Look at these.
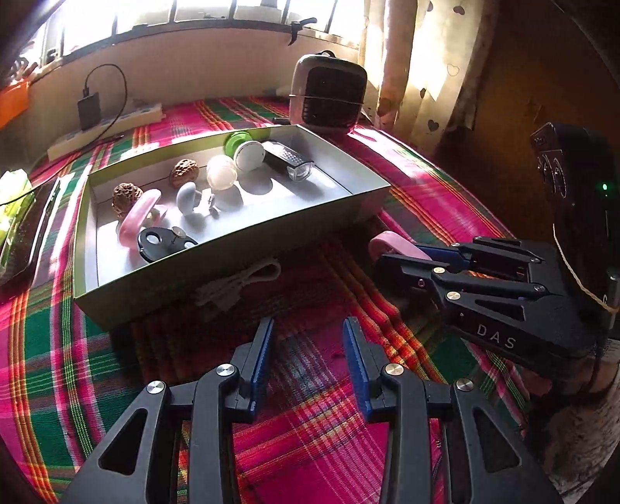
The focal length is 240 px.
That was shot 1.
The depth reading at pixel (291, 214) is one hundred thirty-nine millimetres.
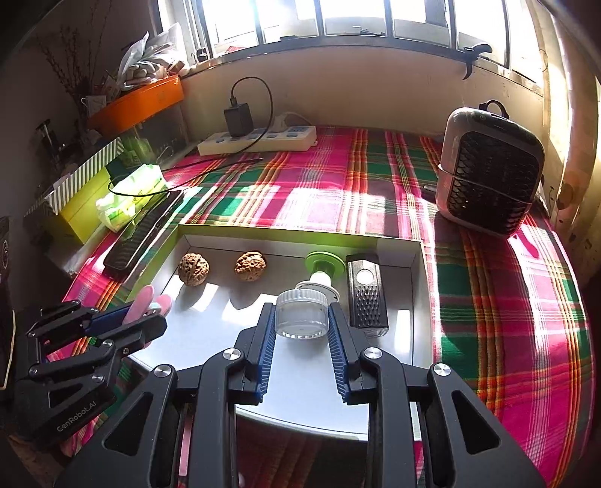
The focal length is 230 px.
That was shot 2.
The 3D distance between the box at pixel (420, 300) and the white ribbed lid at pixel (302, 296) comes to ninety-eight millimetres.
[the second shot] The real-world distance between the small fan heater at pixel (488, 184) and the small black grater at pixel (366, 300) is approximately one hundred seventy-two millimetres.
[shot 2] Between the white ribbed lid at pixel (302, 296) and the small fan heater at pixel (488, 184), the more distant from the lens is the small fan heater.
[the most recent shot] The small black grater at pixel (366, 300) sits one hundred fifty-six millimetres from the camera.
